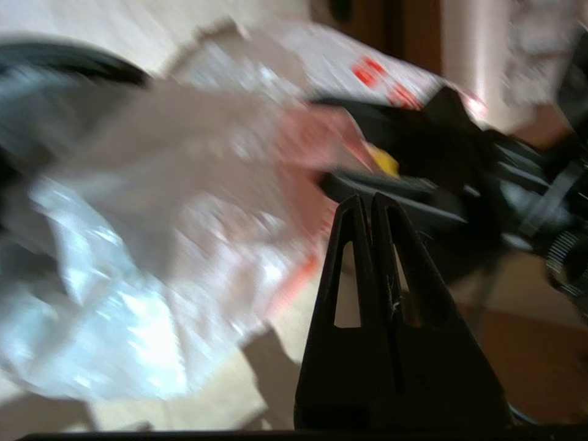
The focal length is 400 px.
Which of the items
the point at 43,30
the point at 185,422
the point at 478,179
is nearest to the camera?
the point at 478,179

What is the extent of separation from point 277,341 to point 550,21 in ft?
2.697

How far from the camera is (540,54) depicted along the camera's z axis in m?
0.669

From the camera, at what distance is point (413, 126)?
22.1cm

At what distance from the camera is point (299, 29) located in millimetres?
583

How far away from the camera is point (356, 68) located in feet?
1.729

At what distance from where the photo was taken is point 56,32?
21.52 inches

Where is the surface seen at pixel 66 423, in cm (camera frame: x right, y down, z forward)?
(-32.9, 29.6, 61.0)

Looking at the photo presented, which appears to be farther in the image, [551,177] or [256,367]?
[256,367]

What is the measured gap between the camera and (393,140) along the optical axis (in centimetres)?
22.6

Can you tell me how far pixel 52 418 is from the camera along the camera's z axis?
59.7cm

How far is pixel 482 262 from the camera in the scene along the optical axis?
187 millimetres

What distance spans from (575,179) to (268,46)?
477 millimetres

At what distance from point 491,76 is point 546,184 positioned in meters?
0.529

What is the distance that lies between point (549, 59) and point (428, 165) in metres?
0.639

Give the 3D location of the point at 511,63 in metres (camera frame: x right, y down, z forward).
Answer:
(0.394, -0.286, 0.690)

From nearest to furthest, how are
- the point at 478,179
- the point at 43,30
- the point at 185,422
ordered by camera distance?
1. the point at 478,179
2. the point at 43,30
3. the point at 185,422

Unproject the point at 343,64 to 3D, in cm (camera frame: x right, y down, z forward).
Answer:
(6.7, -20.9, 53.0)

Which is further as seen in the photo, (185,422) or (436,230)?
(185,422)

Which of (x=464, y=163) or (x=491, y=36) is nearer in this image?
(x=464, y=163)

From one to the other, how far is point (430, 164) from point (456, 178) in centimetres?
2.1

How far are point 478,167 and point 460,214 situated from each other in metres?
0.025

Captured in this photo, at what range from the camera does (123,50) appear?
60.5 cm
